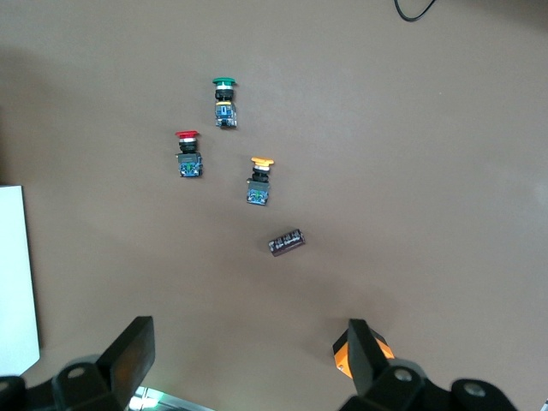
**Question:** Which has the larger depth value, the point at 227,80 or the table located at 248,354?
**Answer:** the table located at 248,354

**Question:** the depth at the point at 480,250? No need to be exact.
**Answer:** approx. 0.60 meters

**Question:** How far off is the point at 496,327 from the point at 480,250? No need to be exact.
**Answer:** approx. 0.16 meters

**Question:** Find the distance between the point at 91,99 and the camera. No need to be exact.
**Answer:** approx. 0.58 meters

